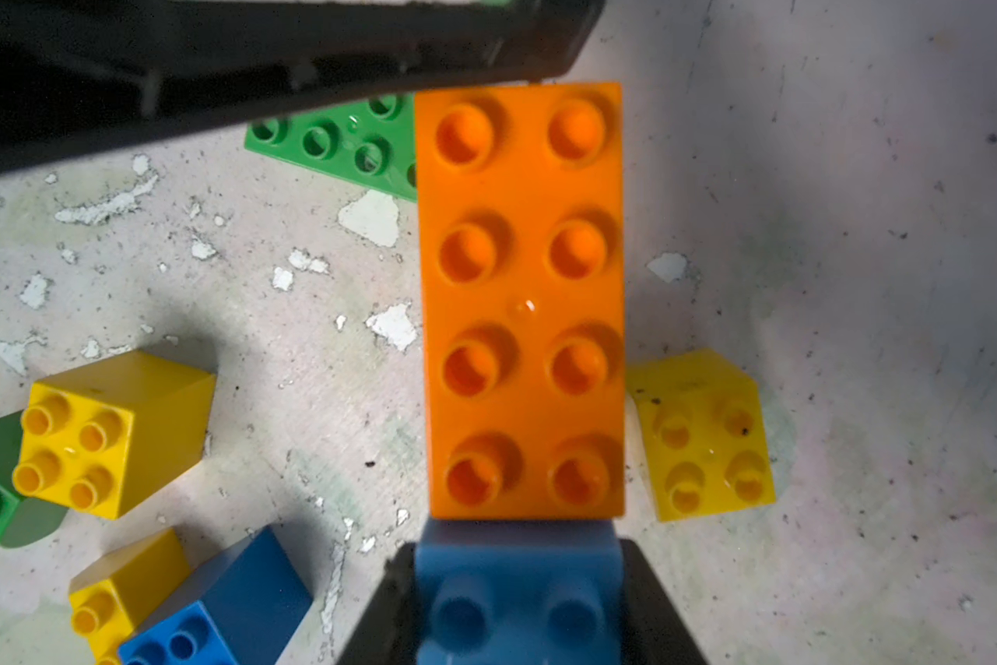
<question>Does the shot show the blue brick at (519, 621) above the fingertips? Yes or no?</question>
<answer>No.</answer>
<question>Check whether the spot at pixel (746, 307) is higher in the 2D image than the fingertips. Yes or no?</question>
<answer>Yes.</answer>
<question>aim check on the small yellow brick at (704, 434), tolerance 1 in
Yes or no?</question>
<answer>no</answer>
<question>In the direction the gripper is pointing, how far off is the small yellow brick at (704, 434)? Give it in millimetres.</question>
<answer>The small yellow brick at (704, 434) lies ahead of the gripper tips, along the gripper axis, by 45 mm.</answer>
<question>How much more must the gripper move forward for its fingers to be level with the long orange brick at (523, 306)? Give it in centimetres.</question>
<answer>The along-axis distance from the fingertips to the long orange brick at (523, 306) works out to 0.8 cm.</answer>
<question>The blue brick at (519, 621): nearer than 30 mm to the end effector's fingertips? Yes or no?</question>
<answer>yes</answer>
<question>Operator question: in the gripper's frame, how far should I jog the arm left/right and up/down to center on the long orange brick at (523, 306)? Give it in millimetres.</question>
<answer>The alignment correction needed for the long orange brick at (523, 306) in the gripper's own frame is 2 mm to the right and 45 mm up.</answer>
